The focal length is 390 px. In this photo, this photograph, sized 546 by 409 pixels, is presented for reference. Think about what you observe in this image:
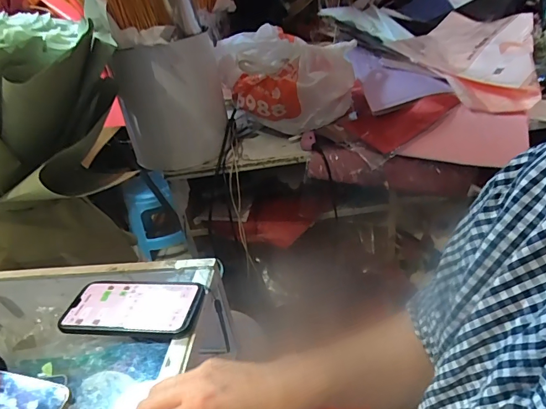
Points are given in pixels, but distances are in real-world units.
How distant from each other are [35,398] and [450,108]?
84.8 centimetres

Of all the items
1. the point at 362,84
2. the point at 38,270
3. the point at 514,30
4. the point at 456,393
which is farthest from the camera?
the point at 514,30

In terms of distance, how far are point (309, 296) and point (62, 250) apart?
571mm

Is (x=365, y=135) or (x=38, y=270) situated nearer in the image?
(x=38, y=270)

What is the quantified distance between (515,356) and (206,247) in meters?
0.845

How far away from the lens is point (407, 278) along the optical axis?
3.309 ft

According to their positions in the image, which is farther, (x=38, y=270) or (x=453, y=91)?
(x=453, y=91)

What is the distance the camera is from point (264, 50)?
783 millimetres

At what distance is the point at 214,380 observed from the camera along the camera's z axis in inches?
10.92

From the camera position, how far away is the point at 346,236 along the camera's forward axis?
966 mm

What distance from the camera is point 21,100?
0.510 meters

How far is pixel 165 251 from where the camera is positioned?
178.7 centimetres

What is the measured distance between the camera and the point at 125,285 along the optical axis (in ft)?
1.588

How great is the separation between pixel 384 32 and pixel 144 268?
0.911 meters

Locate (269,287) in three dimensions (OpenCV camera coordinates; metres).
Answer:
(-0.008, 0.204, 0.965)

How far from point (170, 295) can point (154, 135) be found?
1.800 feet

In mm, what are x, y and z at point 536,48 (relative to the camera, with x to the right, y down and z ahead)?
(675, -398, 1000)

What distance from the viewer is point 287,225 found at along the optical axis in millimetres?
898

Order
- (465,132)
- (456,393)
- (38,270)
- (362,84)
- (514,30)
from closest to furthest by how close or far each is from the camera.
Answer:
(456,393)
(38,270)
(465,132)
(362,84)
(514,30)

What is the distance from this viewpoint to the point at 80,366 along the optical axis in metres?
0.481

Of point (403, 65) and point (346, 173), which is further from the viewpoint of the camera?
point (403, 65)

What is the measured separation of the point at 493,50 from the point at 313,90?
503 mm

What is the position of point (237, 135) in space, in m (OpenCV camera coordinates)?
(-0.088, -0.170, 0.959)
